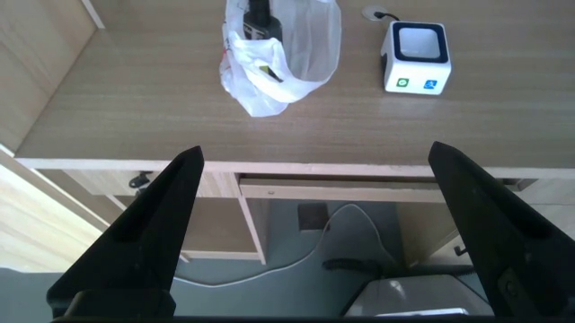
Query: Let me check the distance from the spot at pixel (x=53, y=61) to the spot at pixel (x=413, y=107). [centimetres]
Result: 61.0 cm
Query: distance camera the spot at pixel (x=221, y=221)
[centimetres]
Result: 100.1 cm
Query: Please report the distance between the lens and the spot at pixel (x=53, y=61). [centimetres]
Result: 49.9 cm
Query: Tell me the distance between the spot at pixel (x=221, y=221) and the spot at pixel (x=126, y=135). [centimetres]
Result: 59.7 cm
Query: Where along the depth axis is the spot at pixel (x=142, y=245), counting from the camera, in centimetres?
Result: 8.1 cm
